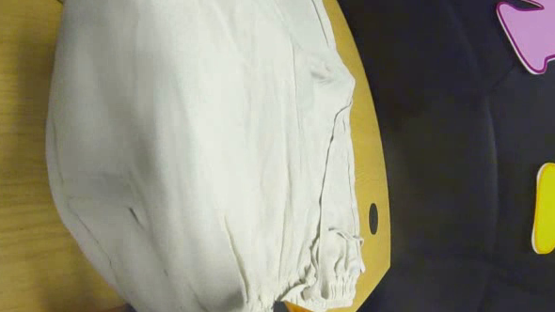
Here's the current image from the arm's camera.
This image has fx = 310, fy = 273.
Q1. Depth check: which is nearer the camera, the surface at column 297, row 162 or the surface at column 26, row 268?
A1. the surface at column 26, row 268

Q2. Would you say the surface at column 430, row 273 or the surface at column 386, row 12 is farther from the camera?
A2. the surface at column 386, row 12

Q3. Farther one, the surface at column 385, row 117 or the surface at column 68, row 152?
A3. the surface at column 385, row 117

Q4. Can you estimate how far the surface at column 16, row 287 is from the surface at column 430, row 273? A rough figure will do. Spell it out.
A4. sixty-seven centimetres

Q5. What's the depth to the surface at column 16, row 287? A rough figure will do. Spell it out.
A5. seven centimetres

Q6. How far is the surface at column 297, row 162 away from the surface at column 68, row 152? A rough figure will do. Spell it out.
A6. eighteen centimetres

